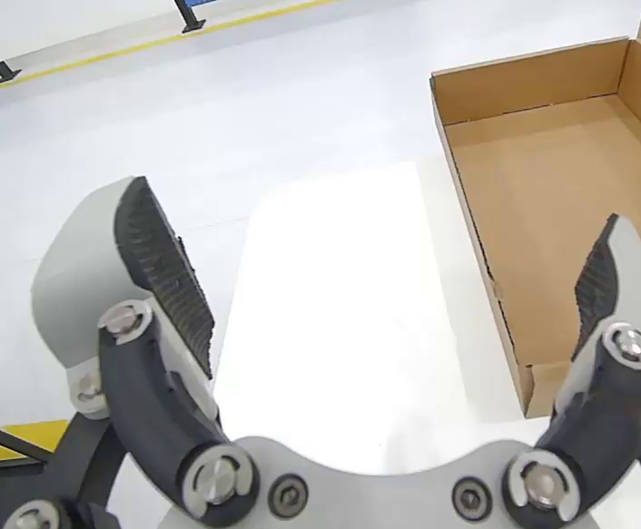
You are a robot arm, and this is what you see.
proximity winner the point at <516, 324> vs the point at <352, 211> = point at <516, 324>
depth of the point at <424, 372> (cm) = 31
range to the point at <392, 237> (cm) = 39
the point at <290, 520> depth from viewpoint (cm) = 7
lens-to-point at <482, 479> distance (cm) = 7
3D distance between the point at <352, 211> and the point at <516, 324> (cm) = 18
